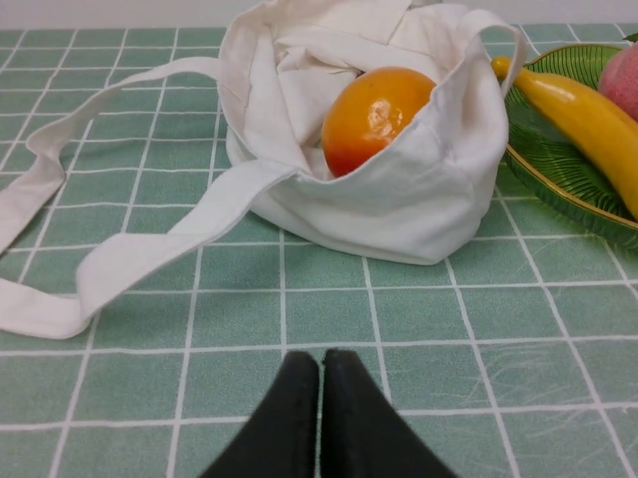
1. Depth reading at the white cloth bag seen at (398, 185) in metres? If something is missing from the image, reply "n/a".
0.277
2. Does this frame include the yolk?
No.
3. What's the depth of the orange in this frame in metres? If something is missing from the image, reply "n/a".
0.330
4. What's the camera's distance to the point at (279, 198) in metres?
0.318
